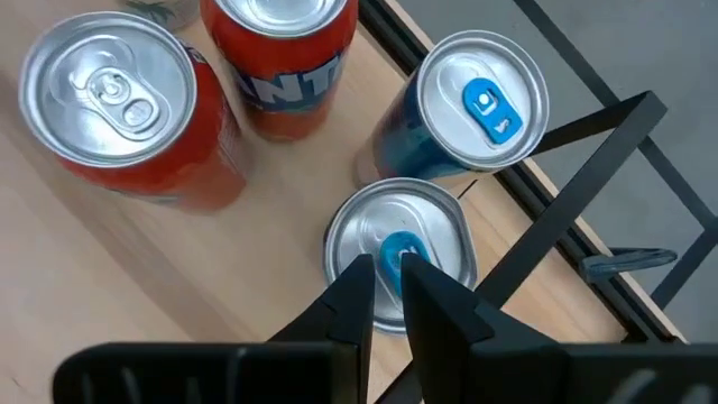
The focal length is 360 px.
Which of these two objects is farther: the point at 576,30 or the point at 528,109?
the point at 576,30

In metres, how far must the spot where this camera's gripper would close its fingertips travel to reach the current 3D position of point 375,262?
0.016

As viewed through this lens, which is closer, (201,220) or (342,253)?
(342,253)

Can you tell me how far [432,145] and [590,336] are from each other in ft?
0.981

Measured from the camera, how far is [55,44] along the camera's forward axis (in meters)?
0.120

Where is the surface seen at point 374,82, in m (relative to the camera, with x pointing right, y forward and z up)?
(0.013, 0.307, 0.103)

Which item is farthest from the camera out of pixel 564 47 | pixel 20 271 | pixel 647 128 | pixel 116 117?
pixel 564 47

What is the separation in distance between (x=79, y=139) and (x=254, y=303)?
0.622 ft

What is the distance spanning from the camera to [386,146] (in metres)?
0.176

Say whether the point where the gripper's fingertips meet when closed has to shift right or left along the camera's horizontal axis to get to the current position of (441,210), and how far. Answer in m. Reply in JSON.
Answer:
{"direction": "right", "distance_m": 0.019}

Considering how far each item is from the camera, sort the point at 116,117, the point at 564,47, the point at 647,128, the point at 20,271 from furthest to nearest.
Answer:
the point at 564,47, the point at 20,271, the point at 647,128, the point at 116,117

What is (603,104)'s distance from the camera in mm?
1378

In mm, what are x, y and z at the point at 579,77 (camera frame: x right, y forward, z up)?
(840, 1369, 481)

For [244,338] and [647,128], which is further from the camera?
[244,338]

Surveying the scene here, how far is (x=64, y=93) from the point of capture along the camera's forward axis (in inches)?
4.72

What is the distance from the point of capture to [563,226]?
0.134 m

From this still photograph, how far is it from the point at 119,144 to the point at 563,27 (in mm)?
1679

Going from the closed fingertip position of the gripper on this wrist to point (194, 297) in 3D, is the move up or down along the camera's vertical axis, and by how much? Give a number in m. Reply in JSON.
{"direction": "down", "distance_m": 0.052}

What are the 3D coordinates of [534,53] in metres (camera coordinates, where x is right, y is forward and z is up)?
(0.655, 1.341, 0.562)

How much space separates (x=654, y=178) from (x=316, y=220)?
160.9 cm

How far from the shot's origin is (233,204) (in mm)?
285

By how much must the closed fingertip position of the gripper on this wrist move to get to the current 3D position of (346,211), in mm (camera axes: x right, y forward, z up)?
(-15, 12, 16)

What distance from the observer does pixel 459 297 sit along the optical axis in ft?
0.245

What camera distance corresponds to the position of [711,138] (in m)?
1.460

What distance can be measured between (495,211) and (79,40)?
29.9 centimetres

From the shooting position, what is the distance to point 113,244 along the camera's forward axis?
269 mm

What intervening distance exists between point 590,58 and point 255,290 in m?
1.615
